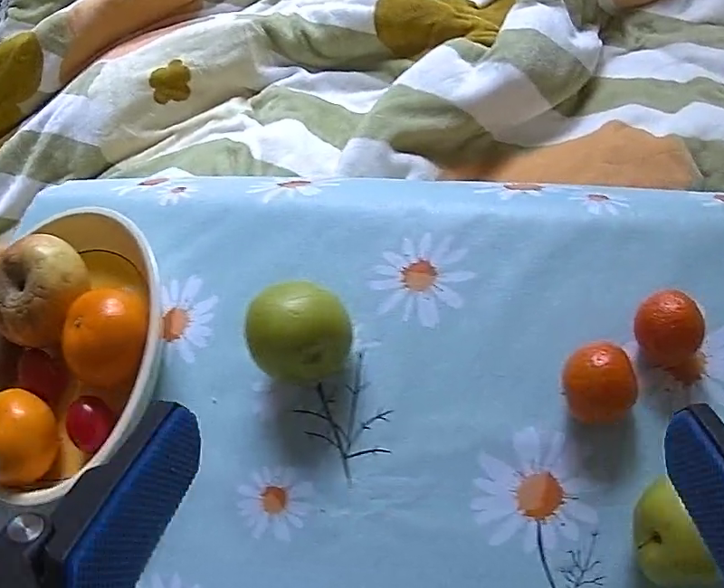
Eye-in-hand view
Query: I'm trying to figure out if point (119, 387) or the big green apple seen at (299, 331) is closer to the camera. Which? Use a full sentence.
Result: In the depth comparison of point (119, 387) and the big green apple seen at (299, 331), the closer one is the big green apple seen at (299, 331).
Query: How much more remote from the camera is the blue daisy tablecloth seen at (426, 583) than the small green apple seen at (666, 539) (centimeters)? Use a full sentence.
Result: Along the optical axis, the blue daisy tablecloth seen at (426, 583) is offset behind the small green apple seen at (666, 539) by 5.6 centimeters.
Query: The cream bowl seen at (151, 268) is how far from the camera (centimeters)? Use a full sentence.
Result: The cream bowl seen at (151, 268) has a depth from the camera of 30.5 centimeters.
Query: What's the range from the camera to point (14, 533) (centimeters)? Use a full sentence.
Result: From the viewpoint of this photo, point (14, 533) is 7.1 centimeters away.
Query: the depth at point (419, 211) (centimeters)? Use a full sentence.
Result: From the viewpoint of this photo, point (419, 211) is 31.9 centimeters away.
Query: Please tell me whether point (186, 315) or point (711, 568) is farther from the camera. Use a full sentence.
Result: Out of point (186, 315) and point (711, 568), the one further from the camera is point (186, 315).
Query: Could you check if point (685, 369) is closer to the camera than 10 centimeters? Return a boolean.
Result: False
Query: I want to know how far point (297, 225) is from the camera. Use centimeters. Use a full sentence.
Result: The distance from the camera to point (297, 225) is 33.8 centimeters.
